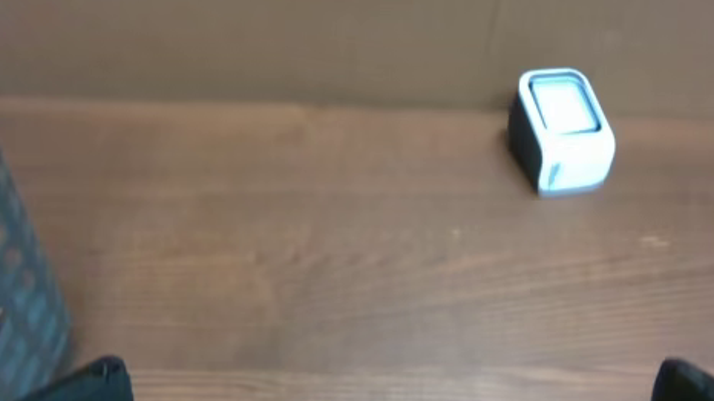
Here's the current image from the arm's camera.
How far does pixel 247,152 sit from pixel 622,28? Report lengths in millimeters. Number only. 476
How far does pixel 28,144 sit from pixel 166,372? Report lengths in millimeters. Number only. 355
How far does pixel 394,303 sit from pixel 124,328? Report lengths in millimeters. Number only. 231
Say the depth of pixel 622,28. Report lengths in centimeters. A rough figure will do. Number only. 59
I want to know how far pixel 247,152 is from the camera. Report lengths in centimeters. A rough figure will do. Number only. 59
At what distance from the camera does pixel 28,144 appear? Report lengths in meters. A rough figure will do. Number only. 0.59
